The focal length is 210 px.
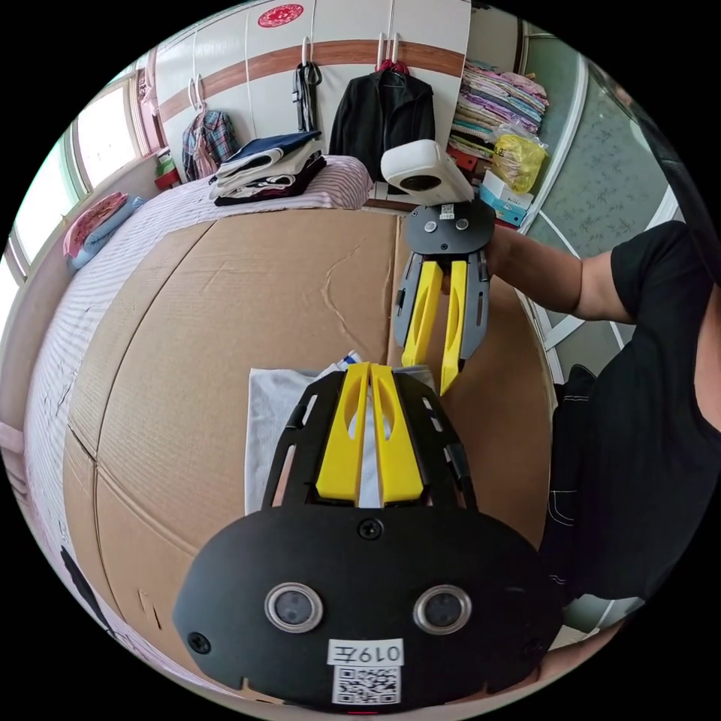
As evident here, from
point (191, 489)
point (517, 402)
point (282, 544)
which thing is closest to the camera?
point (282, 544)

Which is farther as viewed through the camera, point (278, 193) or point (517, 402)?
point (278, 193)

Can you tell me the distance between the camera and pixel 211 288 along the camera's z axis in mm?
373

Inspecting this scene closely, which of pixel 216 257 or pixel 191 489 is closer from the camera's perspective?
pixel 191 489

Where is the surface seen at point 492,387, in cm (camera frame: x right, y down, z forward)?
(20.8, 3.3, 30.7)

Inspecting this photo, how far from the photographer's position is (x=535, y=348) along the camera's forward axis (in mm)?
346

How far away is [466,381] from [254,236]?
1.944 ft

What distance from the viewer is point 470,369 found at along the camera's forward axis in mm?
318

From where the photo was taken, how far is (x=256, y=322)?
0.336 meters

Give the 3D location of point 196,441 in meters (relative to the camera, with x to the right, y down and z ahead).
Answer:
(-0.252, 0.111, 0.247)

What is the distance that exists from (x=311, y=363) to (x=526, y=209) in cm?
240.0

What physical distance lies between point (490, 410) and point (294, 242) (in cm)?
53.1

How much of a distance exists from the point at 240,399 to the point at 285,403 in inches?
3.03

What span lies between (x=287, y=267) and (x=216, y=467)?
1.264 ft

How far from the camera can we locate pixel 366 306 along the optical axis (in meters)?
0.356

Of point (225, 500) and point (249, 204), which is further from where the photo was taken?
point (249, 204)

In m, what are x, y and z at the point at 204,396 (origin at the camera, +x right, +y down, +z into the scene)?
(-0.252, 0.046, 0.277)

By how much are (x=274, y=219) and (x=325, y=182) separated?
0.379 meters

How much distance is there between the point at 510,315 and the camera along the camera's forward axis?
0.373 metres

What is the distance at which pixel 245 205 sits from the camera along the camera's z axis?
588 mm

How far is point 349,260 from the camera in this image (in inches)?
15.95

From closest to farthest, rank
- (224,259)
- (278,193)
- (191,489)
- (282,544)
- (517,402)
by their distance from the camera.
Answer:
(282,544)
(191,489)
(517,402)
(224,259)
(278,193)

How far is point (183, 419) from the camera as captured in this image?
0.258 metres
